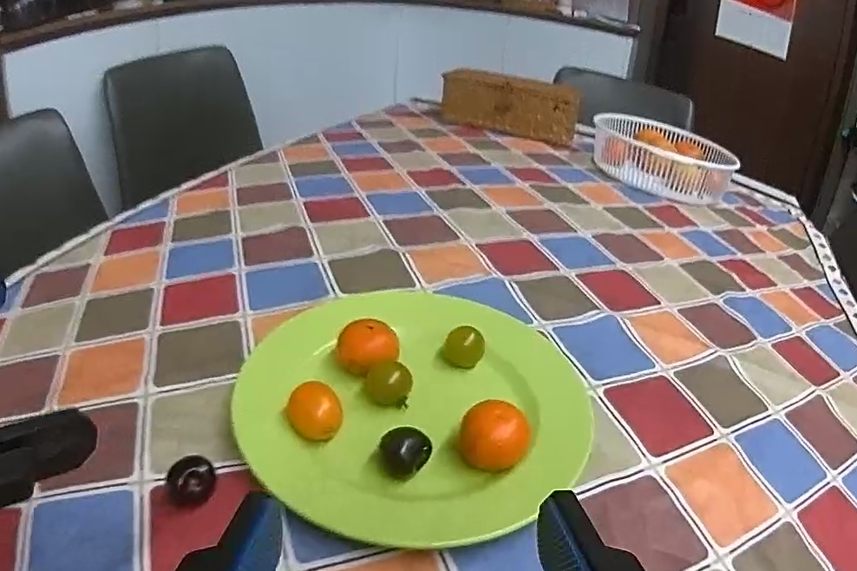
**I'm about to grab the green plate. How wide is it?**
~21.5 centimeters

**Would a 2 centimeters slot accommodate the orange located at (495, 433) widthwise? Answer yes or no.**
No

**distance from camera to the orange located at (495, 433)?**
~28.0 centimeters

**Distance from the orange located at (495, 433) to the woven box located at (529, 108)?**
~78.8 centimeters

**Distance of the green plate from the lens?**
~27.5 centimeters

